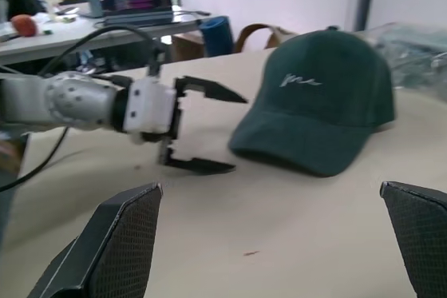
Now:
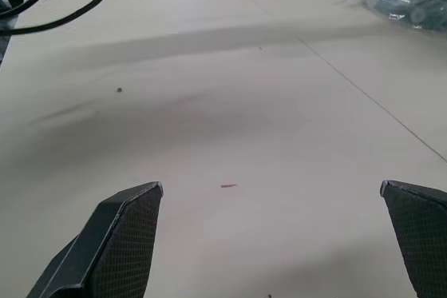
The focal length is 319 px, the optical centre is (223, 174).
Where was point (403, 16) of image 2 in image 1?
hidden
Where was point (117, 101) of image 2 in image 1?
[137, 178]
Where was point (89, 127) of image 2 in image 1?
hidden
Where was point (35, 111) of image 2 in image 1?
[62, 194]
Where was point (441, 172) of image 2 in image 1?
hidden
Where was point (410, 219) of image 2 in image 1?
on the gripper
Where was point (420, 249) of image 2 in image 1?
on the gripper
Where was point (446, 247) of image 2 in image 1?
on the gripper
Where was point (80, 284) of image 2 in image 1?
on the gripper
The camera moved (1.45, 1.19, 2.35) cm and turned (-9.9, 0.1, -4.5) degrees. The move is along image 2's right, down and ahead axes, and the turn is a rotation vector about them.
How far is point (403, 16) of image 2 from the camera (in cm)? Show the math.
Match in image 1: hidden, so can't triangulate
Depth: about 51.2 cm
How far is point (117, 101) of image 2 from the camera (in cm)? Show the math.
Match in image 1: (137, 178)
Lens distortion: small
Without the rotation = (137, 178) rotated by (9.9, -0.1, 4.5) degrees = (137, 116)
Parallax in x = 137 - 117 = 20 px
Pixels from centre = 137 - 223 = -86 px
Depth = (focal length * move right - pixels from centre * move ahead) / parallax = (319 * 1.45 - (-86) * 2.35) / 20 = (462.55 - (-202.1)) / 20 = 664.65 / 20 = 33.2 cm
